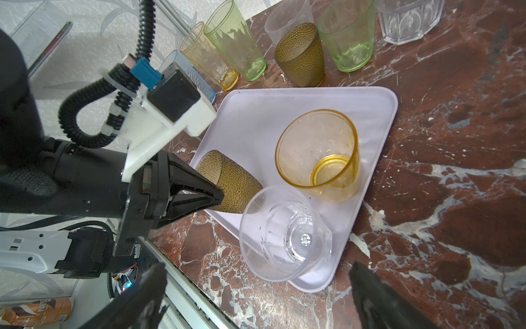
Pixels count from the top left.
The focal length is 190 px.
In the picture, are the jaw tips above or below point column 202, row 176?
below
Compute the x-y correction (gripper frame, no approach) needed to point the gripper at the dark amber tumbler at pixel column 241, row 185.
2.3cm to the left, then 5.0cm down
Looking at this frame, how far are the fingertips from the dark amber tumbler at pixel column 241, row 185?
16.6cm
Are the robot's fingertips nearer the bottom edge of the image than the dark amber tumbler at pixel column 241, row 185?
yes
